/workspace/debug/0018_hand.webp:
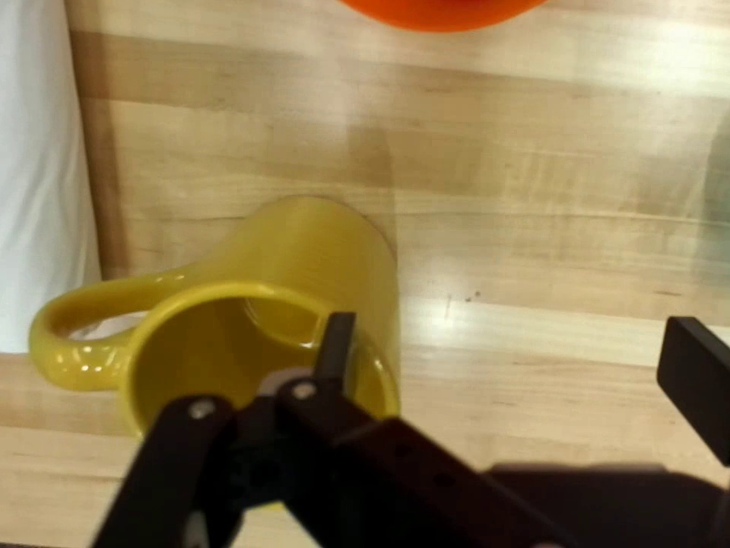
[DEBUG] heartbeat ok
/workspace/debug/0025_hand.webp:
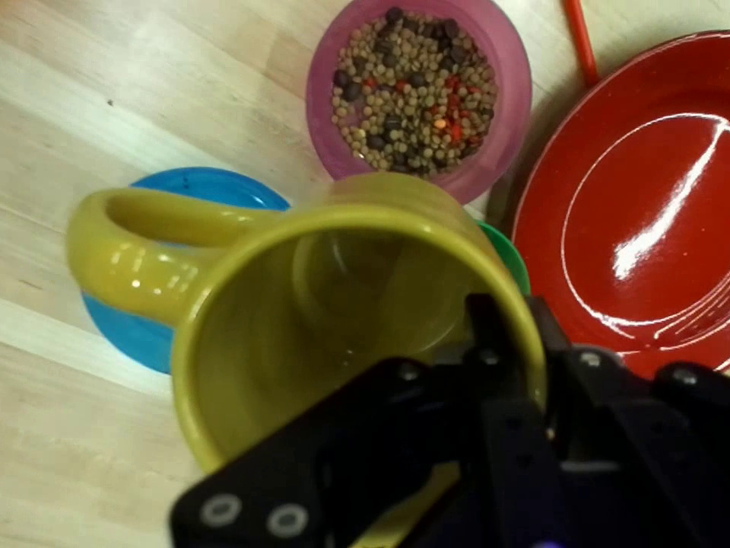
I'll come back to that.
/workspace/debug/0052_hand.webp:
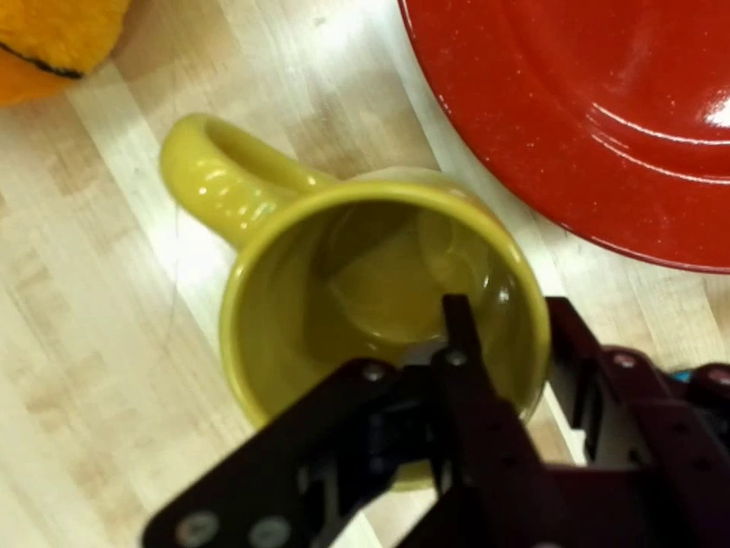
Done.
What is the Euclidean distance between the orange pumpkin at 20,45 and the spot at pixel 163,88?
2.7 in
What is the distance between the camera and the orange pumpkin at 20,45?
7.1 in
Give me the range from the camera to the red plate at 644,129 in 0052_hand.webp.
8.4 in
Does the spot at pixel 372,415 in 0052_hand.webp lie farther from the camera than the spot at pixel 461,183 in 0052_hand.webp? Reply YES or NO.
NO
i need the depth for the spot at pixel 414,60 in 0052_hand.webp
8.9 in
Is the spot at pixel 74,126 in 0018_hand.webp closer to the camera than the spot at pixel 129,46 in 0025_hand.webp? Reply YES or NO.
YES
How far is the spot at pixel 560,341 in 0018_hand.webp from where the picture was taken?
10.8 in
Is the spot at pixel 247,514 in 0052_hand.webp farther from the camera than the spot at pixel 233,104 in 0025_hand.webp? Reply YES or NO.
NO
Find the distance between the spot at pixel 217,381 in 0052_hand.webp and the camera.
11.0 in
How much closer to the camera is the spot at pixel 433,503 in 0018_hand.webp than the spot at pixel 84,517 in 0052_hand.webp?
9.4 in
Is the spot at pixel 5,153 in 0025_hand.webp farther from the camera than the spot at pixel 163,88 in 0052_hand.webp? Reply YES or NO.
YES
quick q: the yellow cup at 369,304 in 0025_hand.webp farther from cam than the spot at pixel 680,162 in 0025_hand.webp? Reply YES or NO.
NO
